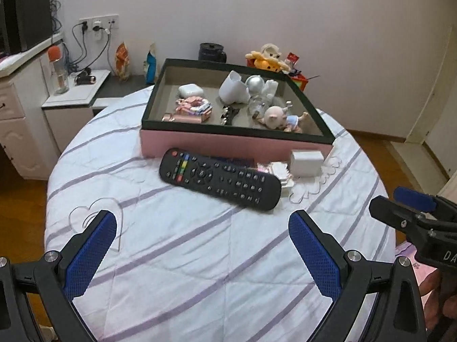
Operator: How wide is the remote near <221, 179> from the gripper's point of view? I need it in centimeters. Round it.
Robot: I'd put it at 5 centimeters.
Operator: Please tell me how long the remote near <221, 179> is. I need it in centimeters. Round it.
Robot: About 15 centimeters.
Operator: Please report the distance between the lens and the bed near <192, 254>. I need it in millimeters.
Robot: It's roughly 189 millimeters from the lens.
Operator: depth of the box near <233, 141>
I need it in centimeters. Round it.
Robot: Depth: 27 centimeters.
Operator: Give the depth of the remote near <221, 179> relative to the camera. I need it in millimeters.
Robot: The camera is 242 millimeters from the remote near <221, 179>.
